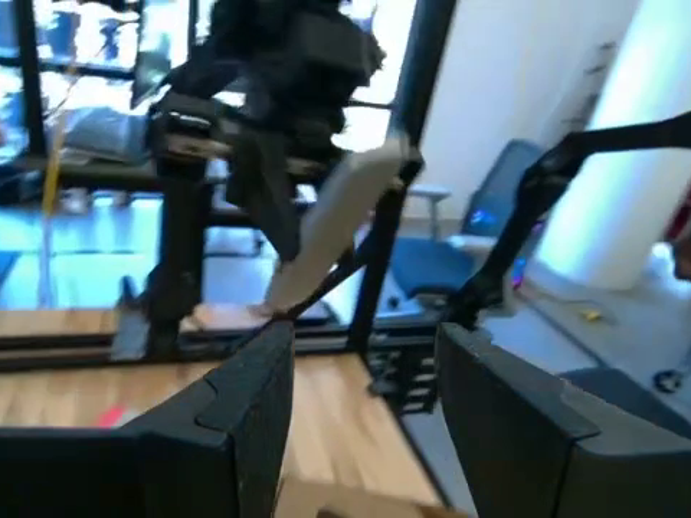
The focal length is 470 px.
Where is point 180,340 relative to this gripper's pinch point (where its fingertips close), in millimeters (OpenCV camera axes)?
(-296, 124, 696)

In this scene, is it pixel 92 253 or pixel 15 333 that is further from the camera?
pixel 92 253

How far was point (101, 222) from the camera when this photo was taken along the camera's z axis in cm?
296.4

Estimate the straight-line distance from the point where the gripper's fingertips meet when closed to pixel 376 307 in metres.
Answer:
0.779

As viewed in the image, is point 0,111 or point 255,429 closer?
point 255,429

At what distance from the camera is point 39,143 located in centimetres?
97.3

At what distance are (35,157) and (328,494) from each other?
1.027 metres

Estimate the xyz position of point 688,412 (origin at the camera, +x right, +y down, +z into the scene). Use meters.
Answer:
(1.558, 0.700, 2.219)

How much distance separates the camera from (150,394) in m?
0.716

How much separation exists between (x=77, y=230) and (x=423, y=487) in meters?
2.818

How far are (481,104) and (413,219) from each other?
968mm

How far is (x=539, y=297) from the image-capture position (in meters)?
3.079

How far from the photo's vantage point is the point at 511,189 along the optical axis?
7.046 feet

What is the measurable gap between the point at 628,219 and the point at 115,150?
121.75 inches

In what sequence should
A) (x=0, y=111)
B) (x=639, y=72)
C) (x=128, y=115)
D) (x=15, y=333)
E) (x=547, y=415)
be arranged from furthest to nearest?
1. (x=639, y=72)
2. (x=0, y=111)
3. (x=128, y=115)
4. (x=15, y=333)
5. (x=547, y=415)

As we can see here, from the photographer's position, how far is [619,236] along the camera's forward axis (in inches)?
123.68

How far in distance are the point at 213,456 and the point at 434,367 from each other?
0.990m

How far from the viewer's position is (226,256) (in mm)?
2757

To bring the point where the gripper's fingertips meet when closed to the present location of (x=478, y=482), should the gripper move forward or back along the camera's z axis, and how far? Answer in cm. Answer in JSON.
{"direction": "back", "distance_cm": 2.9}

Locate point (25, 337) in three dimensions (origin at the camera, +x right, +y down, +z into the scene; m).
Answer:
(-0.550, 0.135, 0.754)

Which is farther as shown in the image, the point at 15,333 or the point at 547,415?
the point at 15,333

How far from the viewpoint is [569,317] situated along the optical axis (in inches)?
114.27

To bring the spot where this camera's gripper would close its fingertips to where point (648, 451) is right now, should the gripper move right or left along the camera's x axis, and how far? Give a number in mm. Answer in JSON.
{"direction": "right", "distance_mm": 28}

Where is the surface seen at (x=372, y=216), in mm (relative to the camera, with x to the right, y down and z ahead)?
(43, -72, 803)

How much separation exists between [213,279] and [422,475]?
6.547 feet

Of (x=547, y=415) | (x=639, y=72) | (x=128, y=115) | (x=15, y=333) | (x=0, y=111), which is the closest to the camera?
(x=547, y=415)

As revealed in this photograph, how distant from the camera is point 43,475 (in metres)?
0.034
